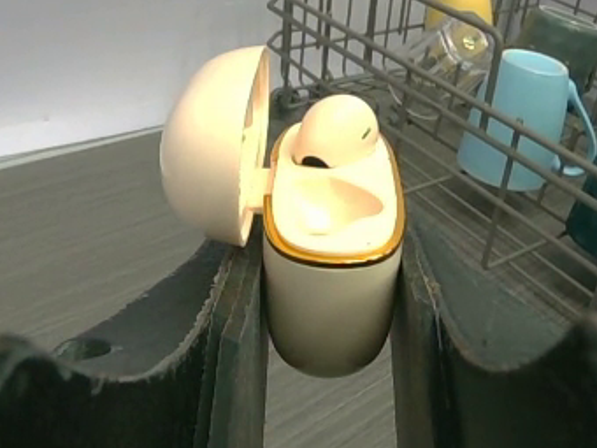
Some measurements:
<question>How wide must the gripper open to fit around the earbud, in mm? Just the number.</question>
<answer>15</answer>
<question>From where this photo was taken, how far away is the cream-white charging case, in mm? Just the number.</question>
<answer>108</answer>
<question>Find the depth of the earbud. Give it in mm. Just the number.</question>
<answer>123</answer>
